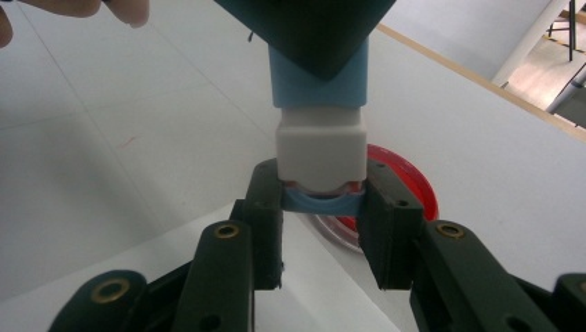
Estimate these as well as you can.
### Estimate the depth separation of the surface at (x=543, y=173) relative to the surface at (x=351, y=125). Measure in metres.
0.184 m

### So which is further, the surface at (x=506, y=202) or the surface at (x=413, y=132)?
the surface at (x=413, y=132)

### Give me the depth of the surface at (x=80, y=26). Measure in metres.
0.262 m

